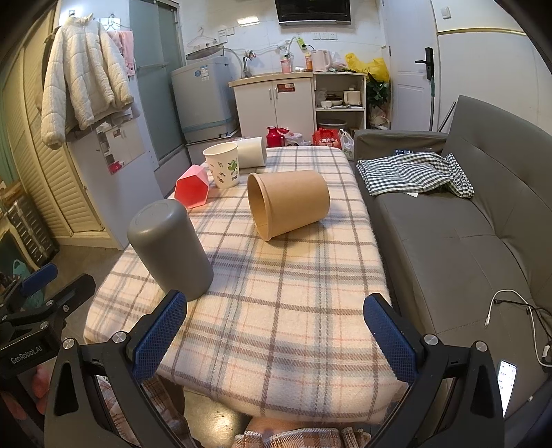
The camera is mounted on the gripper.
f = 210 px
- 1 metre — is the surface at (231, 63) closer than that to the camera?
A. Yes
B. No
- B. No
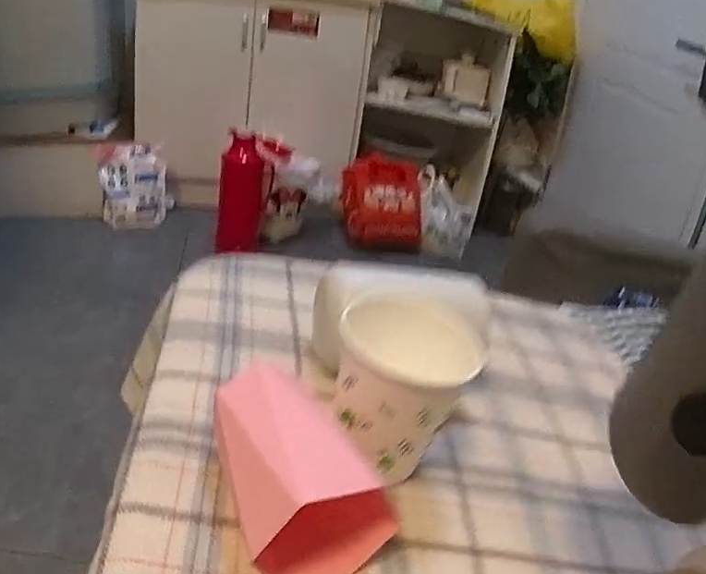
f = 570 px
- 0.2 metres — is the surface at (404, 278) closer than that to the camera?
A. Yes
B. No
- B. No
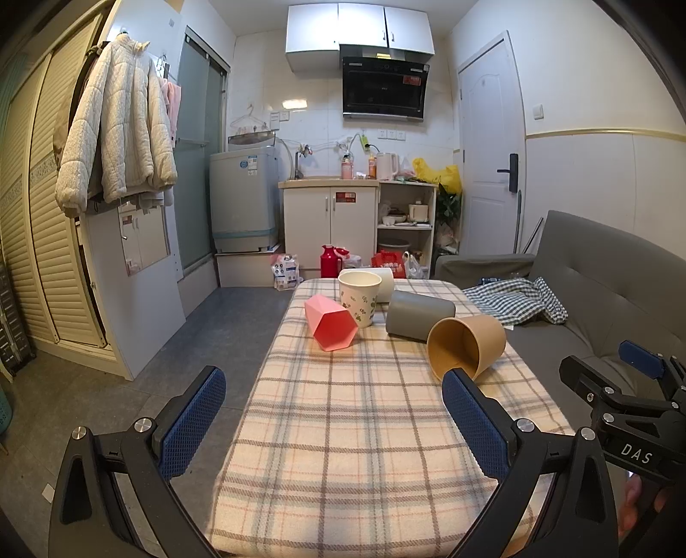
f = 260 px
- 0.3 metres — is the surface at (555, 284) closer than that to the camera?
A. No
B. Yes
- A. No
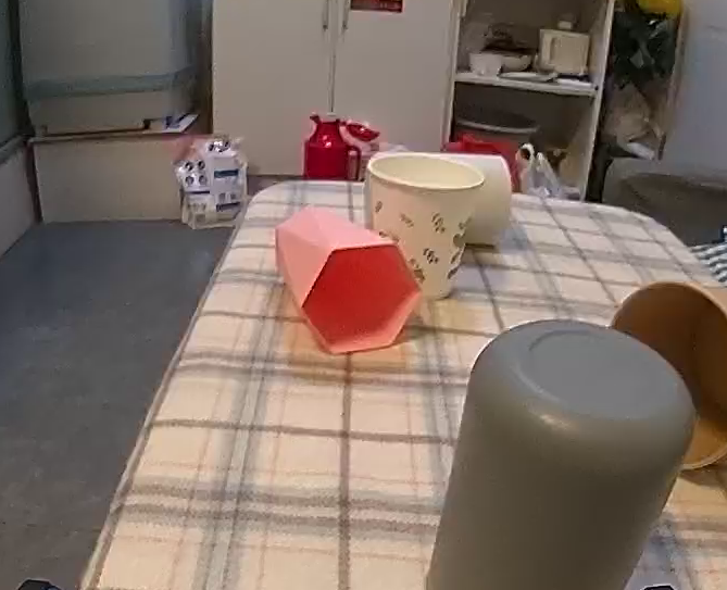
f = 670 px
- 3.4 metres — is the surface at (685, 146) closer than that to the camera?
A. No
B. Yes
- B. Yes
